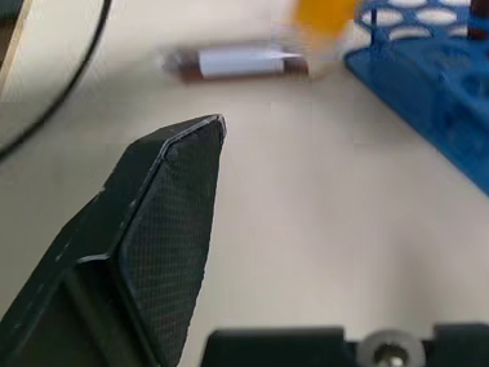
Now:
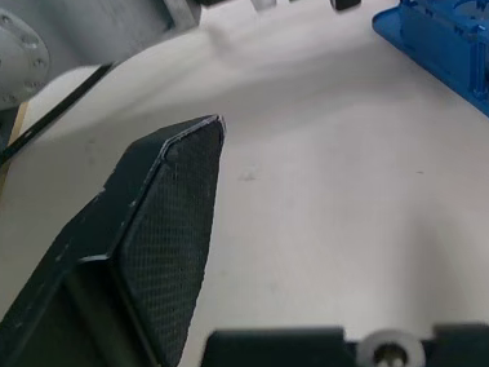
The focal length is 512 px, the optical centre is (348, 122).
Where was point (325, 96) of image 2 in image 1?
[296, 126]
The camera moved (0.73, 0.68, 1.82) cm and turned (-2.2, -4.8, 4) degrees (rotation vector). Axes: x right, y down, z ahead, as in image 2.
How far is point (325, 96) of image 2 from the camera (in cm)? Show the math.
Same point in image 1: (296, 126)
Lens distortion: small
Without the rotation = (296, 126) rotated by (2.2, 4.8, -4) degrees = (339, 108)
Shift in x = 339 − 325 = 14 px
Pixels from centre = 339 − 348 = -9 px
Depth = (focal length × move right − pixels from centre × move ahead) ÷ shift = (512 × 0.73 − (-9) × 1.82) ÷ 14 = (373.76 − (-16.38)) ÷ 14 = 390.14 ÷ 14 = 27.9 cm
